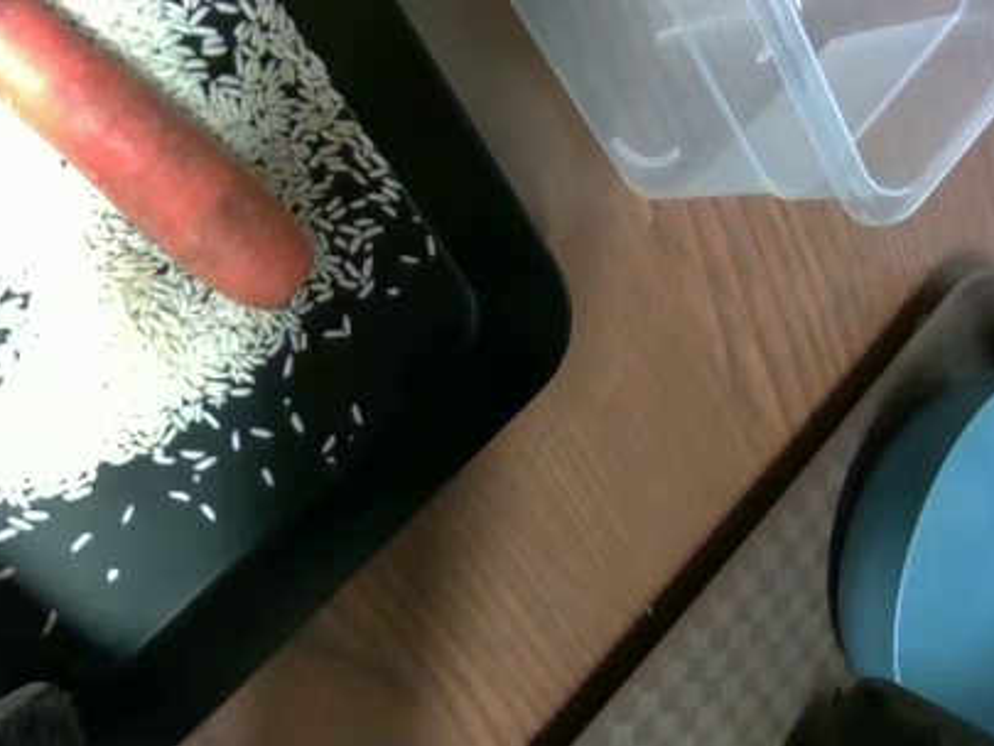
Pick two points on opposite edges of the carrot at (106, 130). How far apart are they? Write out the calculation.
True size ≈ 2.7 cm
Opposite edges: (75, 165), (149, 83)
Size in pixels = √((149 − 75)² + (165 − 83)²) = 110 px
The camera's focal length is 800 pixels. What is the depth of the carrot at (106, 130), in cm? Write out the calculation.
Depth = focal length × true size / size in pixels = 800 × 2.7 / 110 = 19.6 cm
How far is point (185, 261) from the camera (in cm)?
19.8
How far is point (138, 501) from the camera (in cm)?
22.5
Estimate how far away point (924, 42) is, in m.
0.26
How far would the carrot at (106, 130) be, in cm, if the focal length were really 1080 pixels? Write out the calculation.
Depth = focal length × true size / size in pixels = 1080 × 2.7 / 110 = 26.5 cm
